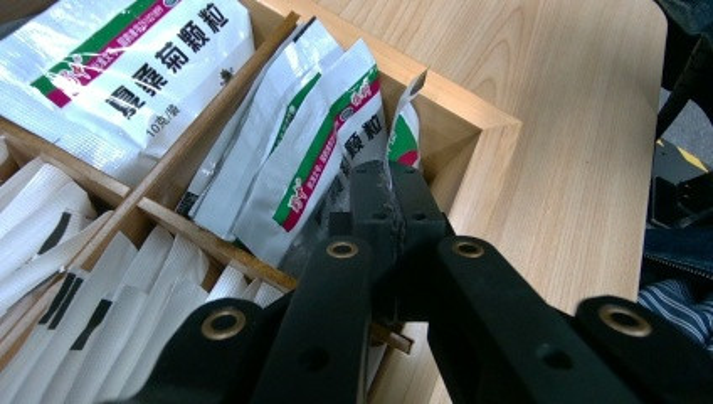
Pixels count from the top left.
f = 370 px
camera depth of the wooden divider at 214,244: 8.1 centimetres
camera range to the spot at pixel 177,191: 9.3 centimetres
sensor-to-spot at pixel 609,95 distance: 25.6 centimetres
camera depth of the spot at pixel 597,148: 23.3 centimetres
the spot at pixel 138,239 distance from viewpoint: 8.5 centimetres
